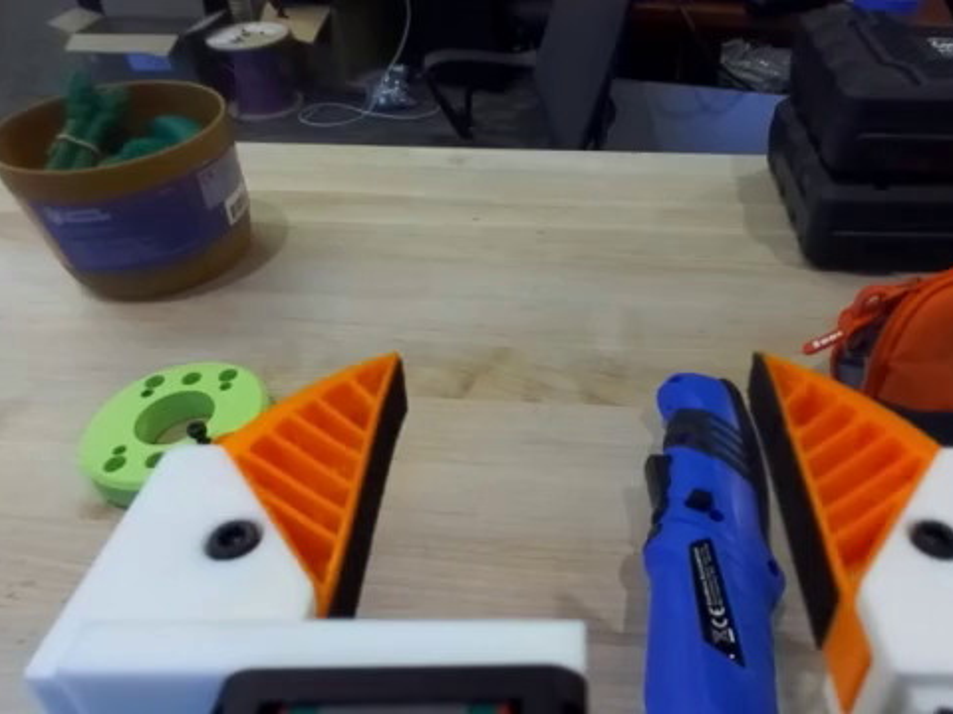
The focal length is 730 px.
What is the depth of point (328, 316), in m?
0.461
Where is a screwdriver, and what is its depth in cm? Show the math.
Location: (713, 536)
Edges: (644, 543), (769, 543)
Size in pixels = 769 - 644 = 125 px
True size ≈ 5.0 cm
Depth = focal length · true size / size in pixels = 730 · 5.0 / 125 = 29.2 cm
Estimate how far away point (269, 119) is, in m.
2.803
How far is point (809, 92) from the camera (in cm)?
51.1
